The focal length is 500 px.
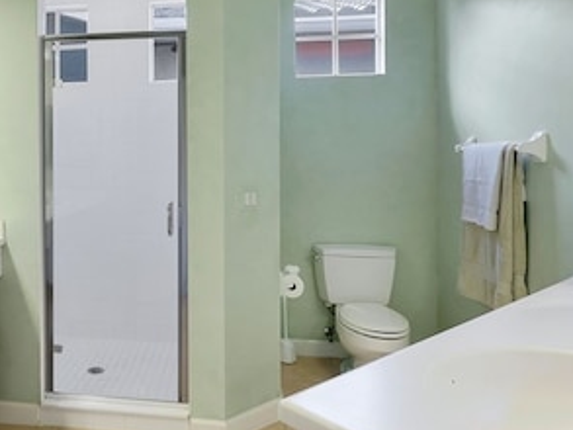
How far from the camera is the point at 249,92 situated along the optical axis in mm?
2209

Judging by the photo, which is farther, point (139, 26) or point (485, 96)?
point (139, 26)

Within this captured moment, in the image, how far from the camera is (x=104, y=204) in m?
2.54

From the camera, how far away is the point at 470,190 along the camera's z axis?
2.56 metres

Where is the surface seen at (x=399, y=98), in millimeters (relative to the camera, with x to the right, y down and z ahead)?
(619, -700, 3134)

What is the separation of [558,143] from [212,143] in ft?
4.19

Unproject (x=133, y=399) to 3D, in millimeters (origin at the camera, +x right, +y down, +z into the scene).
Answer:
(-722, 852, 2338)

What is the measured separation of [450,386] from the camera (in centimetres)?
106

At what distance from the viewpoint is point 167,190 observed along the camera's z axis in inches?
96.7

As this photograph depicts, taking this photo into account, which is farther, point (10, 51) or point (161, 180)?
point (161, 180)

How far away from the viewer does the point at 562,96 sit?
2098 mm

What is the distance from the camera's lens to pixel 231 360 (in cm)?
229

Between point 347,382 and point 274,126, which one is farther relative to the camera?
point 274,126

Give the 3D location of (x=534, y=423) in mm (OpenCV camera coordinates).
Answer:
(441, 383, 1177)

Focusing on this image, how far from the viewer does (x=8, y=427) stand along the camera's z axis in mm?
2166

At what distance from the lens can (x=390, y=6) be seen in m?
3.04

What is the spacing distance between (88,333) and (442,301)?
1.99 metres

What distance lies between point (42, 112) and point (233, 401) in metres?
1.56

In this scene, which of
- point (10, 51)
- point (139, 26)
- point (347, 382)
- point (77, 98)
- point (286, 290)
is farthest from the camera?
point (139, 26)

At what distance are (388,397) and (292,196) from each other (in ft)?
7.63

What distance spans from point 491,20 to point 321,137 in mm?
1043

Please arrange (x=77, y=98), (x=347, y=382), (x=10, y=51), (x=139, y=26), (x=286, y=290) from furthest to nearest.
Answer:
(x=139, y=26) > (x=286, y=290) > (x=77, y=98) > (x=10, y=51) > (x=347, y=382)

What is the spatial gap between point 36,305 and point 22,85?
1015mm
